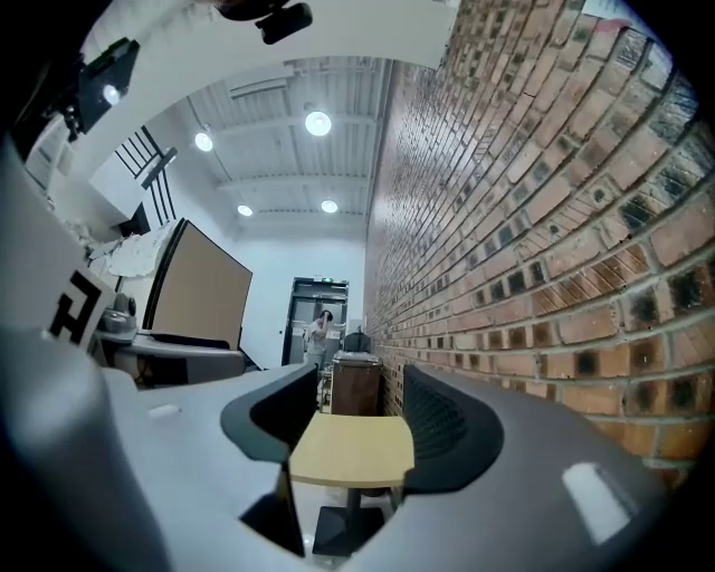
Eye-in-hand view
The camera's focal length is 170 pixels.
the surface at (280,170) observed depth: 446.2 centimeters
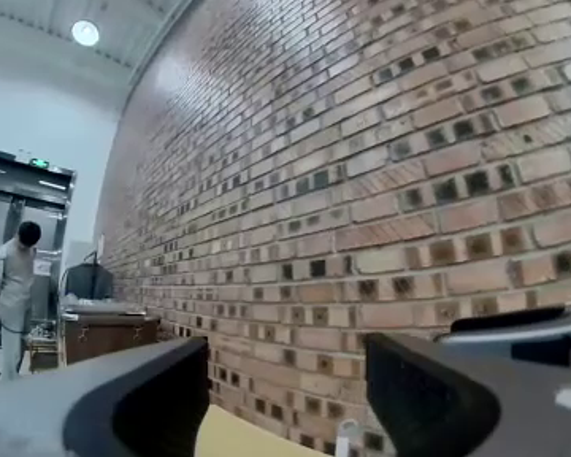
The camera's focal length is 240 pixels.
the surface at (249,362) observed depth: 72.0 centimeters
